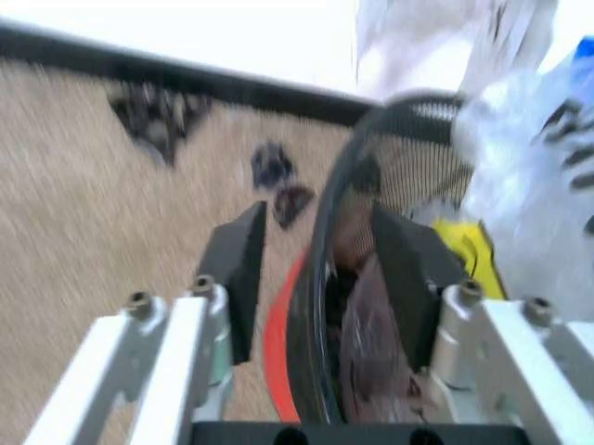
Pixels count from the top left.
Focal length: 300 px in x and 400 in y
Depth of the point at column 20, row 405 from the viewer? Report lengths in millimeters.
~292 mm
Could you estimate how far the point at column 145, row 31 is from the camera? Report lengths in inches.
~14.1 in
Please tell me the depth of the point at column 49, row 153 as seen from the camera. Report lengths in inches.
~14.2 in
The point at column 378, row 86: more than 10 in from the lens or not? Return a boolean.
true
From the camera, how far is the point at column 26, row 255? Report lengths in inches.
~12.8 in
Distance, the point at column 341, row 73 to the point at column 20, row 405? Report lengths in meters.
~0.468 m
